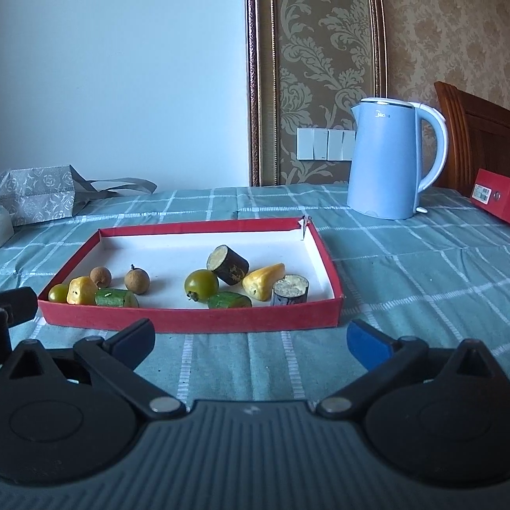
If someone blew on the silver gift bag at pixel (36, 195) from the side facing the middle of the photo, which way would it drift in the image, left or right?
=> left
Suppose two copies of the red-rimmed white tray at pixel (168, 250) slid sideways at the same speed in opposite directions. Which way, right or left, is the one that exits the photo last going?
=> right
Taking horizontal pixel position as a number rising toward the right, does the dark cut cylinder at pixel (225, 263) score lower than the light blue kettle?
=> yes
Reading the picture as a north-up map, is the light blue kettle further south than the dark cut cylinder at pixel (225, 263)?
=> no
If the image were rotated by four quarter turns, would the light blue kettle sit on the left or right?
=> right
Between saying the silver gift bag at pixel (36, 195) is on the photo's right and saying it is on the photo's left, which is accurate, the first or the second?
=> the second
